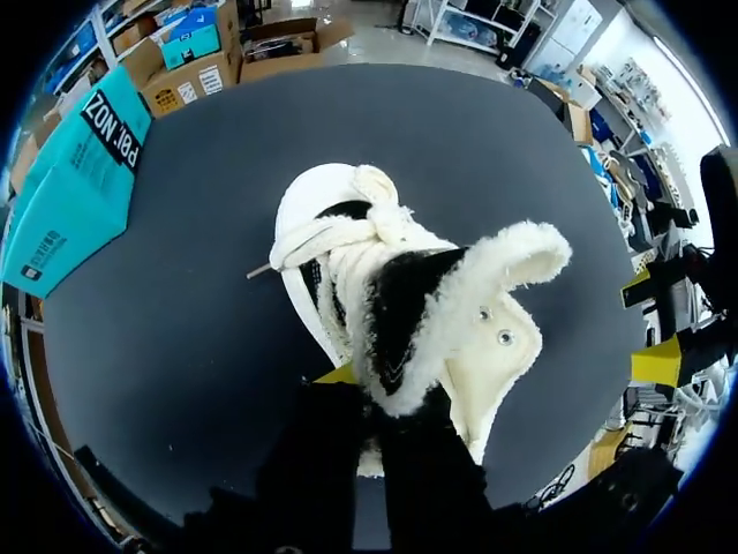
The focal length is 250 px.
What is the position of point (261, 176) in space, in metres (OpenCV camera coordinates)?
(-0.111, -0.097, 0.216)

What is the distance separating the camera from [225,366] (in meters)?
0.166

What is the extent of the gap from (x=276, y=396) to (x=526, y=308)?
0.828 ft

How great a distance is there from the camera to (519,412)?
0.614 feet

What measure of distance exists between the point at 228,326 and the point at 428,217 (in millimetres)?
206

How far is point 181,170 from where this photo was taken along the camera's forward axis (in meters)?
0.206

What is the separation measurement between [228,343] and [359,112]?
0.952 ft

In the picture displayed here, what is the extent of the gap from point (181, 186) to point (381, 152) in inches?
9.09

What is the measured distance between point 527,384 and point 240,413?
0.903ft

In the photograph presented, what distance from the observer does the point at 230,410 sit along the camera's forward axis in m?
0.156

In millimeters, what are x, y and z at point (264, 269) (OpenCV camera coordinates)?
(-90, -2, 193)

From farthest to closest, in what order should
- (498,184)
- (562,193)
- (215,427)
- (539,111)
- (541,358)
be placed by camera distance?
(539,111), (562,193), (498,184), (541,358), (215,427)

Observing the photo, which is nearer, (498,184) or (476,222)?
(476,222)

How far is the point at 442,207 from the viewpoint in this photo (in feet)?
0.765

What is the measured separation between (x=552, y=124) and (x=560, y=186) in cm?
22.8

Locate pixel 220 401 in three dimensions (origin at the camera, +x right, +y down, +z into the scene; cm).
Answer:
(-12.8, 11.0, 15.7)

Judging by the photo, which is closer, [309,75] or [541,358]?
[541,358]

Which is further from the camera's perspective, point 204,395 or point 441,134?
point 441,134

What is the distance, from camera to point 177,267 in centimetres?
18.0

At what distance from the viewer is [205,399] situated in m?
0.154

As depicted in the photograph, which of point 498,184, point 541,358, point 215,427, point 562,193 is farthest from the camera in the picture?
point 562,193

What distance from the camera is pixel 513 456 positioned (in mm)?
172

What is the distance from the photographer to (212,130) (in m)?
0.226
